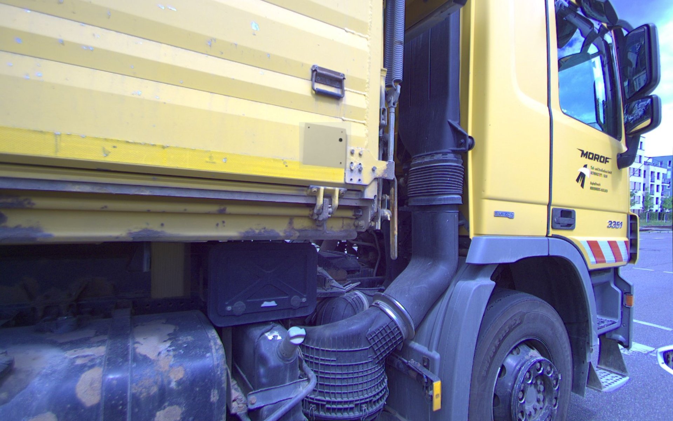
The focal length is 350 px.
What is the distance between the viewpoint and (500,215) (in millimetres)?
1569

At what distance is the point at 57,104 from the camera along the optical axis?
1.05 meters

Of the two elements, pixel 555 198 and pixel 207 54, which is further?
pixel 555 198

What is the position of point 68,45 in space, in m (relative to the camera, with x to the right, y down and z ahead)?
(-0.83, -0.50, 1.06)

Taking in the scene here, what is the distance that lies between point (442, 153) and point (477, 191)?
0.30 meters

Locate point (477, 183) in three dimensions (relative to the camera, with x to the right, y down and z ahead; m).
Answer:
(0.67, -0.14, 1.66)

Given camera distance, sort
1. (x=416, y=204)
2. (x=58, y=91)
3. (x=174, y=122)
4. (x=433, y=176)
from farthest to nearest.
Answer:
(x=416, y=204) > (x=433, y=176) > (x=174, y=122) > (x=58, y=91)

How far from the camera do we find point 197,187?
3.50 ft

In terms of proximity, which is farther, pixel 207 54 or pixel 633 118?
pixel 633 118

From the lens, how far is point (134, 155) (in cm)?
119

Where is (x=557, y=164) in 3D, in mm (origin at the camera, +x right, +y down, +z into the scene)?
(1252, -269, 1977)

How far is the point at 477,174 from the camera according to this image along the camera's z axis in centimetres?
175

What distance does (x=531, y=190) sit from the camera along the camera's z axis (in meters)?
1.78

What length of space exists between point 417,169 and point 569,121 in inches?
42.9

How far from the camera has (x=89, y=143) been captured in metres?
1.10

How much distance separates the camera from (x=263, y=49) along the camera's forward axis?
1.10m

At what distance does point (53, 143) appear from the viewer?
104 cm

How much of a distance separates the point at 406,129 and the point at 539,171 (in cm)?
73

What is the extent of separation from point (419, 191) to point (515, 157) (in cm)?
47

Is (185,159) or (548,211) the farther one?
(548,211)

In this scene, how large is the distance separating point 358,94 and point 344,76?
9cm

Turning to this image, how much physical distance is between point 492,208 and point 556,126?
782 mm

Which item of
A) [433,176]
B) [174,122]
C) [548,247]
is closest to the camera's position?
[174,122]
